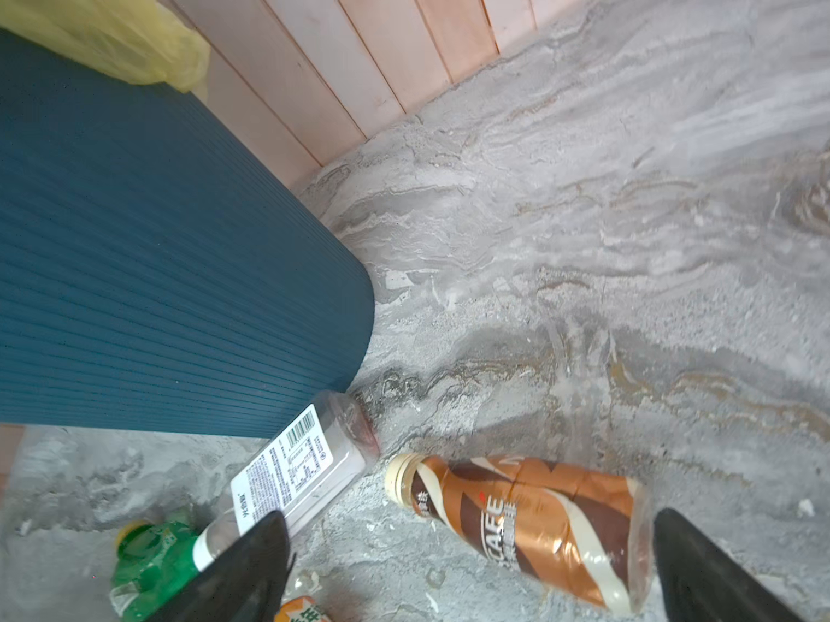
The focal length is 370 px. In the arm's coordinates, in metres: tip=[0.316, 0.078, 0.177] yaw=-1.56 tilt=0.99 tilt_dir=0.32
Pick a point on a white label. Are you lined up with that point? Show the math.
White label: pixel (271, 483)
Spot straight below the gripper: (552, 521)
Gap right in the image: about -0.218 m
Gap up in the image: about 0.024 m
Image right, in the arm's axes = (cos(yaw), sin(yaw)) = (cos(-1.56), sin(-1.56)) = (0.011, -1.000)
Image up, in the arm's axes = (-sin(yaw), cos(yaw)) = (1.000, 0.011)
Move = gap right * image right + gap up * image up = -0.218 * (0.011, -1.000) + 0.024 * (1.000, 0.011) = (0.022, 0.218) m
Target = tip + move = (0.316, 0.078) + (0.022, 0.218) = (0.338, 0.296) m
Distance to move = sqrt(0.022^2 + 0.218^2) = 0.219 m
Lined up (within 0.02 m)? 0.219 >= 0.02, so no
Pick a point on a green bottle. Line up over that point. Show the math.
Green bottle: pixel (154, 572)
Spot straight below the gripper: (552, 521)
Gap right in the image: about -0.346 m
Gap up in the image: about -0.037 m
Image right, in the arm's axes = (cos(yaw), sin(yaw)) = (cos(-1.56), sin(-1.56)) = (0.011, -1.000)
Image up, in the arm's axes = (-sin(yaw), cos(yaw)) = (1.000, 0.011)
Move = gap right * image right + gap up * image up = -0.346 * (0.011, -1.000) + (-0.037) * (1.000, 0.011) = (-0.041, 0.346) m
Target = tip + move = (0.316, 0.078) + (-0.041, 0.346) = (0.275, 0.424) m
Distance to move = sqrt((-0.041)^2 + 0.346^2) = 0.348 m
Lined up before moving (within 0.02 m)? 0.348 >= 0.02, so no
